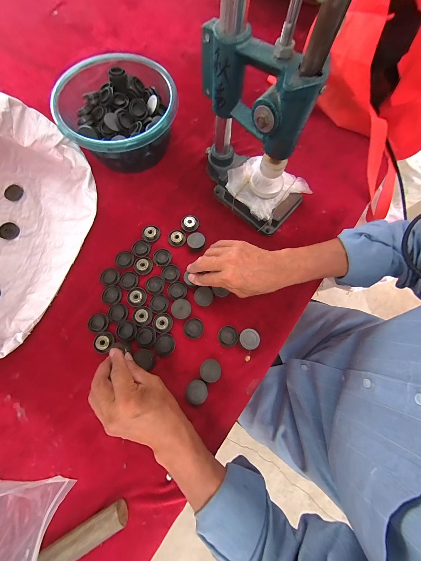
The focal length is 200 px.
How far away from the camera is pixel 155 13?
55.7cm

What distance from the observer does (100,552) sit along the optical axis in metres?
0.271

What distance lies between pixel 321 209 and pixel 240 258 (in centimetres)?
24.4

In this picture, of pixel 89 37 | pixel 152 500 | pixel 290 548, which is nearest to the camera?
pixel 290 548

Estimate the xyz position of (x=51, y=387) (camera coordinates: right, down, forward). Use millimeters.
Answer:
(-248, 168, 319)

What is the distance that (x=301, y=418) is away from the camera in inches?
15.35

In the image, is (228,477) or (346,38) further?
(346,38)

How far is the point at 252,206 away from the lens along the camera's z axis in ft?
1.207

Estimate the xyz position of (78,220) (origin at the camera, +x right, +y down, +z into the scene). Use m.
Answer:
(-0.245, -0.112, 0.377)

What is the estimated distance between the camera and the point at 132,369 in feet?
0.941

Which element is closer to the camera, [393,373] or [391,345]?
[393,373]

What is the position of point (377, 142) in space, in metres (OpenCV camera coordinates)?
(0.305, -0.253, 0.373)

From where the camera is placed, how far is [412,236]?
291 millimetres

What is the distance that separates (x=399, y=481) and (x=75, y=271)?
1.602 feet

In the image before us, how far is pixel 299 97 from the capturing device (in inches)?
8.38

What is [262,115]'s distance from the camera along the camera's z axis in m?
0.245

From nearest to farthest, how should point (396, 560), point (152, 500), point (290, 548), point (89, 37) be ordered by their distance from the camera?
point (396, 560) → point (290, 548) → point (152, 500) → point (89, 37)

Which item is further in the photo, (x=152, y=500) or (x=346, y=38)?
(x=346, y=38)

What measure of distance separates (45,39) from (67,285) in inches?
25.53

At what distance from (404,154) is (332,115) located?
0.563 feet

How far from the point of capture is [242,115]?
0.293m

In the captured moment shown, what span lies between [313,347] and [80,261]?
20.26 inches

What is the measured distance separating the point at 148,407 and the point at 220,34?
43.5cm
